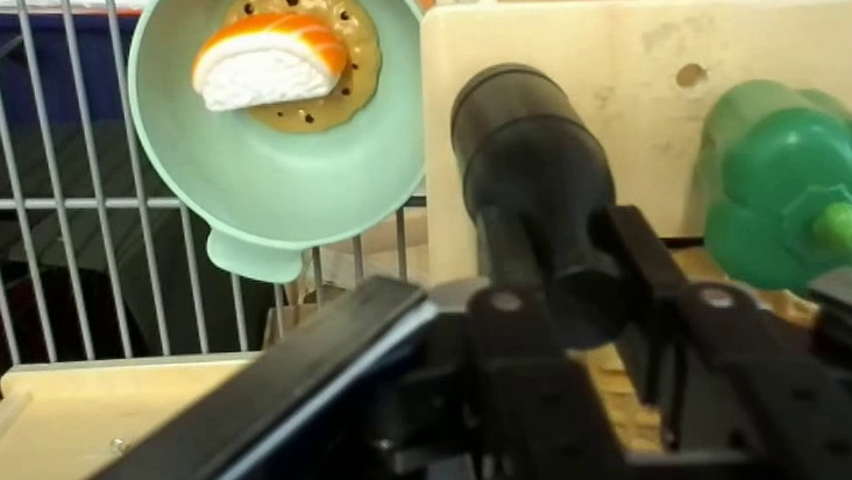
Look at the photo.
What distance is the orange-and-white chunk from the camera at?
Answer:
31.4 centimeters
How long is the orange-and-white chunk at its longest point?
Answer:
5.9 centimeters
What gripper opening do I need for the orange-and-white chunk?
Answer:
3.3 centimeters
